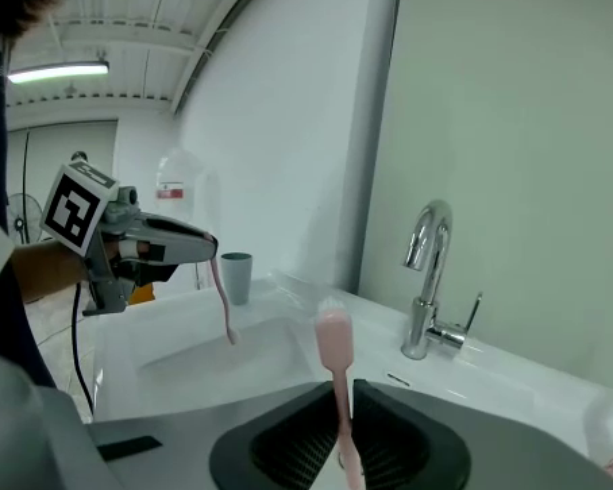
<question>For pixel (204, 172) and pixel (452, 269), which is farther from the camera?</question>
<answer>pixel (204, 172)</answer>
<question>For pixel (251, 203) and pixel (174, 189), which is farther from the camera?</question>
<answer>pixel (174, 189)</answer>
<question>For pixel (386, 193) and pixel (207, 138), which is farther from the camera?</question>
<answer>pixel (207, 138)</answer>
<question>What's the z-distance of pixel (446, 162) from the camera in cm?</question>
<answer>41.3</answer>
